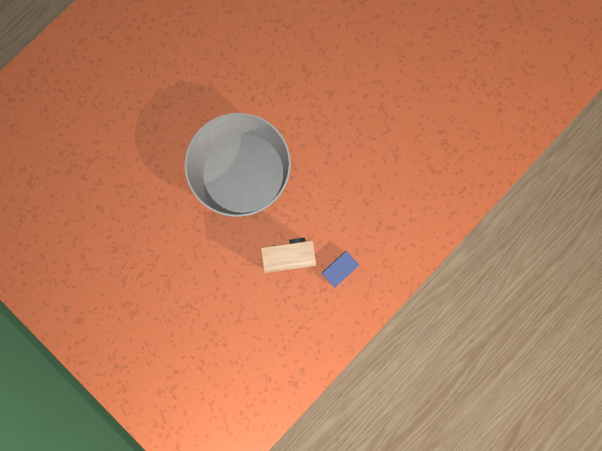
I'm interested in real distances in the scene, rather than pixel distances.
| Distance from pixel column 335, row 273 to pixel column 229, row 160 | 12.4 inches |
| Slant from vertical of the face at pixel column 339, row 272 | 90 deg |
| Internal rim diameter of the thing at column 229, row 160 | 7.4 inches |
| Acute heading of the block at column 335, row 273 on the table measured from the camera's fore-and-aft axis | 50 deg |
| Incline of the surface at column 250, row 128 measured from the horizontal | 79 deg |
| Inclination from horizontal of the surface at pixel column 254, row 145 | 0 deg |
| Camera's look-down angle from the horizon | 84 deg |
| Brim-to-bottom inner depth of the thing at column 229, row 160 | 3.0 inches |
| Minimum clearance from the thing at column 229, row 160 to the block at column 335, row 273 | 6.4 inches |
